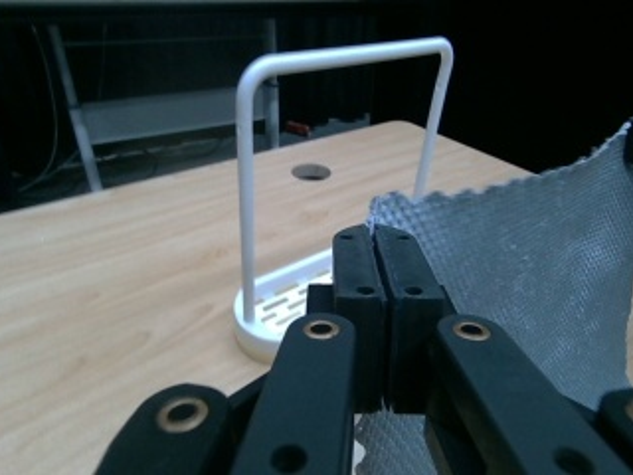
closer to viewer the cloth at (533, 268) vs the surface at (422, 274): the surface at (422, 274)
